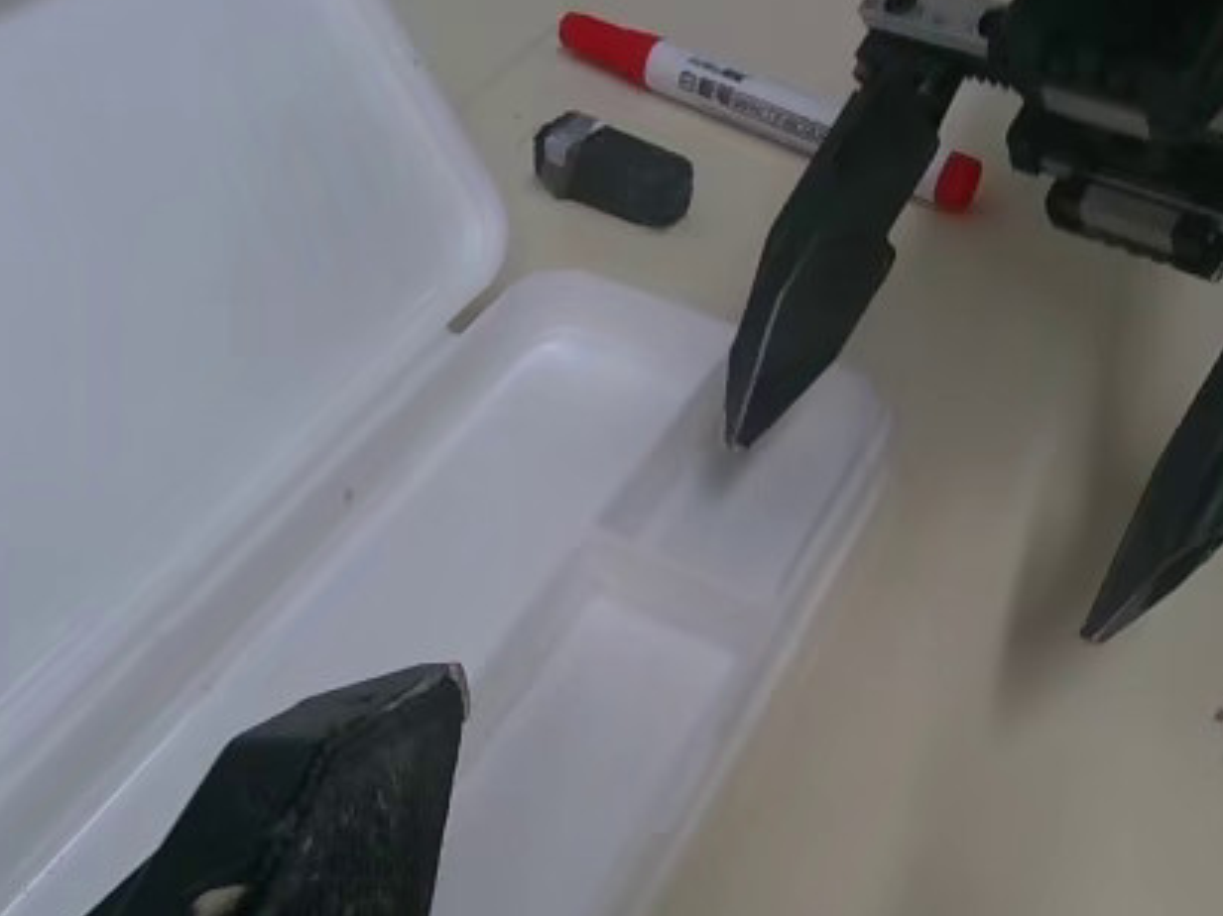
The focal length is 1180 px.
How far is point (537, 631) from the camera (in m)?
0.212
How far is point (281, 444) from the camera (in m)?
0.221
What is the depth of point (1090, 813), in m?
0.202
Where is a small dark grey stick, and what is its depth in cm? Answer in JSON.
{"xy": [617, 168], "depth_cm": 28.2}
